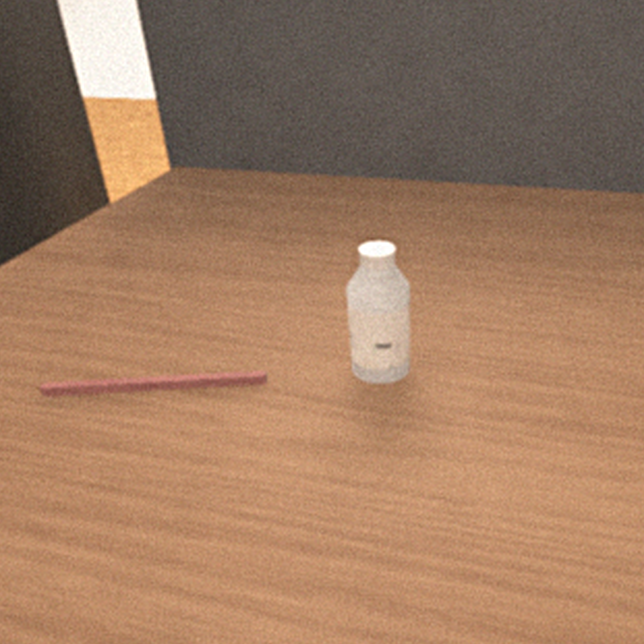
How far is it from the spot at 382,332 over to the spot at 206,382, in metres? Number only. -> 0.17
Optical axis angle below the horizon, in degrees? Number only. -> 29
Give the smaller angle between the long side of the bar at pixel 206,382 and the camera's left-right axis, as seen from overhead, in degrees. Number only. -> 1
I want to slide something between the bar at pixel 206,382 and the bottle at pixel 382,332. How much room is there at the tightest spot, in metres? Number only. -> 0.08
